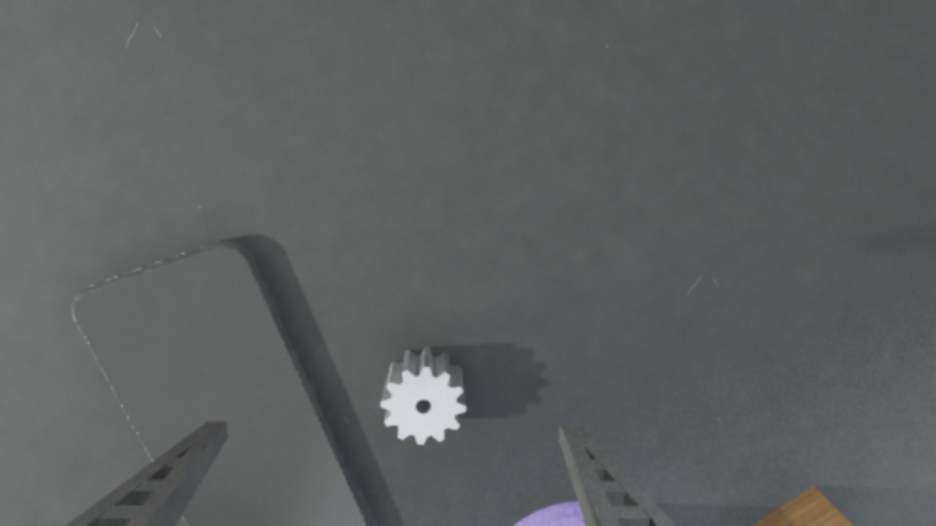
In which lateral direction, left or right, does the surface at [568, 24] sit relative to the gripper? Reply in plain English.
Relative to the end effector, the surface at [568, 24] falls on the right.

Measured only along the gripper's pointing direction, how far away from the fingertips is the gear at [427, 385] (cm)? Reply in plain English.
The gear at [427, 385] lies ahead of the gripper tips, along the gripper axis, by 8.5 centimeters.

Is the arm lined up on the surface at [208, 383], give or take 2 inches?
No

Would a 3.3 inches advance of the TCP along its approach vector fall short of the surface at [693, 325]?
Yes

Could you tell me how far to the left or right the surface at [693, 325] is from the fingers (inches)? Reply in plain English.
The side-to-side move that centers the gripper on the surface at [693, 325] is 4.6 inches to the right.

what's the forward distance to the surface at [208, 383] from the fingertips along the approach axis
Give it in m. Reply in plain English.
The along-axis distance from the fingertips to the surface at [208, 383] works out to 0.096 meters.

